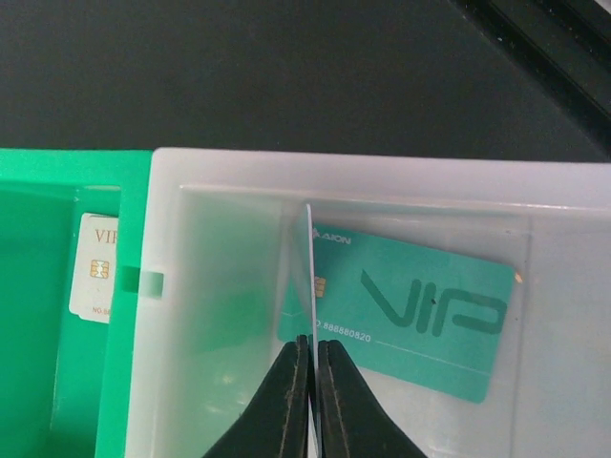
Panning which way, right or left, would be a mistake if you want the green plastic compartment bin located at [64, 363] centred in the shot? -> Right.
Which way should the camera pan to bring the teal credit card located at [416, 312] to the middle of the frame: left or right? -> Right.
